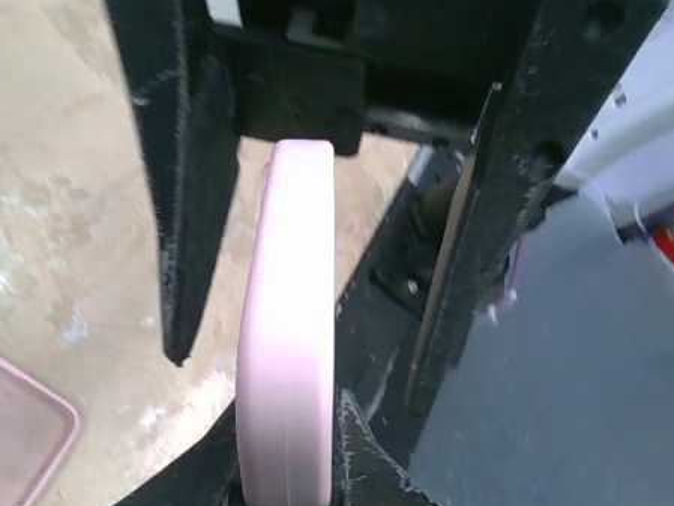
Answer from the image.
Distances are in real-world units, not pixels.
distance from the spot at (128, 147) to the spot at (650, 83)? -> 35.6 centimetres
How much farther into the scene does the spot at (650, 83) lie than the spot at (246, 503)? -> 34.8 centimetres
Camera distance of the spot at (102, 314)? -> 39.5 centimetres
